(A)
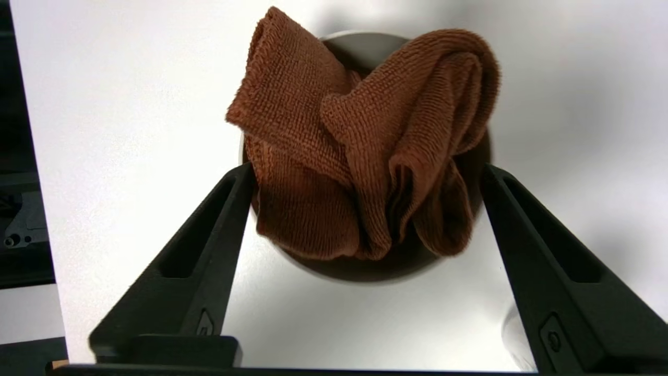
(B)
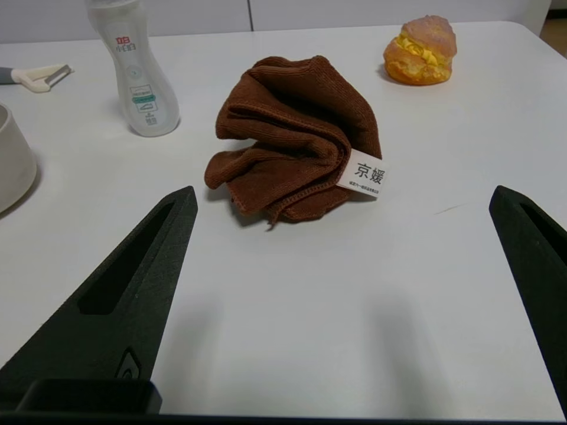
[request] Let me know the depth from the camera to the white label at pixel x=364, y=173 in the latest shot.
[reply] ~26 centimeters
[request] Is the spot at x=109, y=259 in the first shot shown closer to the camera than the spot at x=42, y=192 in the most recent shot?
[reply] yes
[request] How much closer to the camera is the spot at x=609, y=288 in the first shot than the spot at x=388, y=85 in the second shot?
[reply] 34 centimeters
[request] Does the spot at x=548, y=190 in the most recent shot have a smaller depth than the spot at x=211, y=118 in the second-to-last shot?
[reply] no
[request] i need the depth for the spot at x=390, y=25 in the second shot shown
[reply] ~57 centimeters
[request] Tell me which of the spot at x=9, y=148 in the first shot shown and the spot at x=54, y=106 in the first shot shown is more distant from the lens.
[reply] the spot at x=9, y=148 in the first shot shown
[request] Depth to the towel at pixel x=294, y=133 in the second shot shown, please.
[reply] ~25 centimeters
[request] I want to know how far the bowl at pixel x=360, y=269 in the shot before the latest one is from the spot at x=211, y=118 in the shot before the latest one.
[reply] ~12 centimeters
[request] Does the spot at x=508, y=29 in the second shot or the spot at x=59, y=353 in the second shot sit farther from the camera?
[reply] the spot at x=508, y=29 in the second shot
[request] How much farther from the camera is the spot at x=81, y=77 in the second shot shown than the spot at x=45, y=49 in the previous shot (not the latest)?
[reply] 33 centimeters
